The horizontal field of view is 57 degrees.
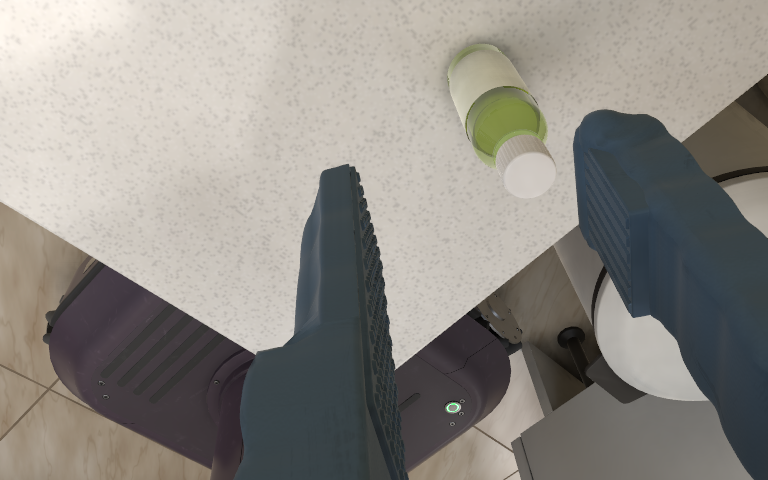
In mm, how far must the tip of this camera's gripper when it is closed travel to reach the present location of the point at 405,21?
186

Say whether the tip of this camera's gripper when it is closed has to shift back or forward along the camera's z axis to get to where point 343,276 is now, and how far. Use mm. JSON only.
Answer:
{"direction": "back", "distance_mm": 54}

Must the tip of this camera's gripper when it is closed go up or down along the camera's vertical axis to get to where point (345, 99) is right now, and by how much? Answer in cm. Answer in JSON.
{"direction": "up", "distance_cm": 6.8}

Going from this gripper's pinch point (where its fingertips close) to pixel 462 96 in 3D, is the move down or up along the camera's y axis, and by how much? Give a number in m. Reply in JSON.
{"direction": "up", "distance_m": 0.061}

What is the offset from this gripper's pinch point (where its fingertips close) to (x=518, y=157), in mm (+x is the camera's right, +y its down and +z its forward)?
(57, -25, 74)

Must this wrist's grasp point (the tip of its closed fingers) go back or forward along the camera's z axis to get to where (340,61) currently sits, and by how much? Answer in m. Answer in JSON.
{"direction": "forward", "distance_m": 0.163}

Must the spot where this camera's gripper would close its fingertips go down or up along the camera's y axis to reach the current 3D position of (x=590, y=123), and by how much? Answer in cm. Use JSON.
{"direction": "up", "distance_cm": 2.2}

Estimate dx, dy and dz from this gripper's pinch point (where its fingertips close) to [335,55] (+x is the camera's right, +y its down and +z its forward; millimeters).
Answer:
(-21, -88, 161)

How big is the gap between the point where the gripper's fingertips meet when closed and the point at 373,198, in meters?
0.212

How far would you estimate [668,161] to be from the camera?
6.35 inches

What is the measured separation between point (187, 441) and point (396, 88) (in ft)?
2.199

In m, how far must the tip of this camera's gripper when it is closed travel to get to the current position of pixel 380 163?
0.202

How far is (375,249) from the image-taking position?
7.92 inches

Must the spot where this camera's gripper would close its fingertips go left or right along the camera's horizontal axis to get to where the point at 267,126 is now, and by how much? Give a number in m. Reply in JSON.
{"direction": "left", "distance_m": 0.060}

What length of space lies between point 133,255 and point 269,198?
9.2 centimetres

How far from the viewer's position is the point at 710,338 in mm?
133

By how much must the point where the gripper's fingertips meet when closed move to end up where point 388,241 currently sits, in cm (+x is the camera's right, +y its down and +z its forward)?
(0.7, 0.8, 22.9)

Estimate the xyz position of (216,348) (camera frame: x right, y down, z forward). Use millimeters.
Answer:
(-193, 125, 814)

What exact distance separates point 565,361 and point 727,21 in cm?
84.6

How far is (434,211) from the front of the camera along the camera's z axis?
1.387 feet
